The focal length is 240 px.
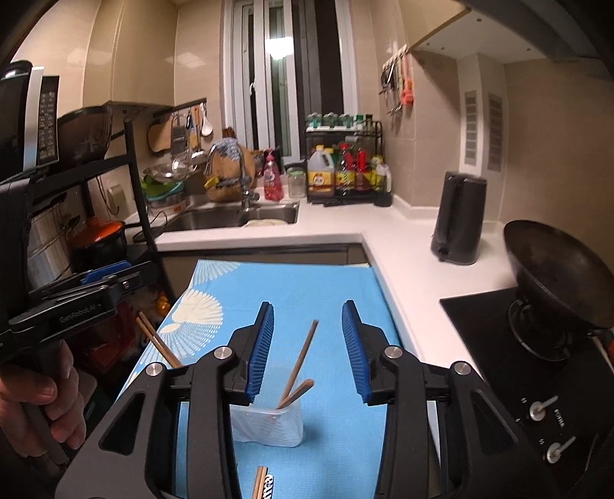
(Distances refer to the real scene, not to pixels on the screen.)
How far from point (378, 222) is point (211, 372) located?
2.908 feet

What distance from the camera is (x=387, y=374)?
71 millimetres

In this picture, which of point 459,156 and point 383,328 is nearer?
point 383,328

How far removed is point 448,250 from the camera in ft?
1.865

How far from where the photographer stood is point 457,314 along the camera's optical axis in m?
0.397

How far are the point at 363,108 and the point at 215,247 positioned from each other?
1.059 meters

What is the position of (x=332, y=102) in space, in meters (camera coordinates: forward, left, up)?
(1.163, -0.147, 0.865)

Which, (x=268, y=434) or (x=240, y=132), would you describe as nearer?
(x=268, y=434)

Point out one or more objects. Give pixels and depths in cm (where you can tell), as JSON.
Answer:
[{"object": "clear plastic container", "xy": [269, 426]}, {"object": "blue patterned mat", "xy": [307, 292], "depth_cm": 57.9}]

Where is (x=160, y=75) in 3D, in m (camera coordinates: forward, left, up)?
(0.843, 0.813, 0.982)

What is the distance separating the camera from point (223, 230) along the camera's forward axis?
89.4cm

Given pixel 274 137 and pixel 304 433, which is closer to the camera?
pixel 304 433

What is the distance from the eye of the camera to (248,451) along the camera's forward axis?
0.244 meters

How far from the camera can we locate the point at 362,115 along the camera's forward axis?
1.033m

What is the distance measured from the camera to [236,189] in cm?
121.7

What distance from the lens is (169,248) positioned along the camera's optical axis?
32.69 inches

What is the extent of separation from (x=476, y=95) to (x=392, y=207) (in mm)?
655

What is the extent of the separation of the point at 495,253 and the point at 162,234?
131.7 centimetres
